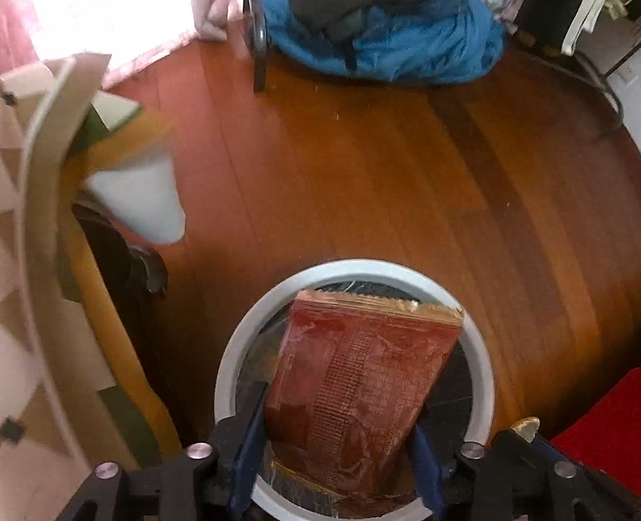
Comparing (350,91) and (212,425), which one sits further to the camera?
(350,91)

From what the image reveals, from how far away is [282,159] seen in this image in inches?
24.02

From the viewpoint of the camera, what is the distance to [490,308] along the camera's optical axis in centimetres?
57.0

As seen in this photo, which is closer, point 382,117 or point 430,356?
point 430,356

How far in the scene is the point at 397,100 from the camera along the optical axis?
0.696 metres

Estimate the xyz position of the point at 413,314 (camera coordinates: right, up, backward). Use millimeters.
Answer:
(27, -15, -89)

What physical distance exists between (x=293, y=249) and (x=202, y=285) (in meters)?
0.168

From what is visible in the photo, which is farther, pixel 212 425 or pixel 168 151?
pixel 212 425

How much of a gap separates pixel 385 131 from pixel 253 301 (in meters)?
0.451

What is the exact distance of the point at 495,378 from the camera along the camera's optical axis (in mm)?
531

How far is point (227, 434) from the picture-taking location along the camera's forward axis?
79mm

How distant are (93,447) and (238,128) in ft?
2.055

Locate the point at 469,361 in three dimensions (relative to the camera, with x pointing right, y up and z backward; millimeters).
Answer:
(140, -91, -271)

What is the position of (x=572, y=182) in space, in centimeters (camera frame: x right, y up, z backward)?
(72.9, 26.1, -72.2)

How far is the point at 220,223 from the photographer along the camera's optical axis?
56.0 centimetres

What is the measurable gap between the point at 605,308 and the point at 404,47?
2.701 feet

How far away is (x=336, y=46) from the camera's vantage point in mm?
540

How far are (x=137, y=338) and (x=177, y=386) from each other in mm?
104

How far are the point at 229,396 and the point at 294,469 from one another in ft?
0.509

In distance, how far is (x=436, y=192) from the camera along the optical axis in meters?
0.630

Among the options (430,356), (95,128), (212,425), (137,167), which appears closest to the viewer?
(430,356)

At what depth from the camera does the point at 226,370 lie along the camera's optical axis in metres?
0.235

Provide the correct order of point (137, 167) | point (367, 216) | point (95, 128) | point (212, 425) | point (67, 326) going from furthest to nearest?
point (367, 216)
point (212, 425)
point (137, 167)
point (95, 128)
point (67, 326)
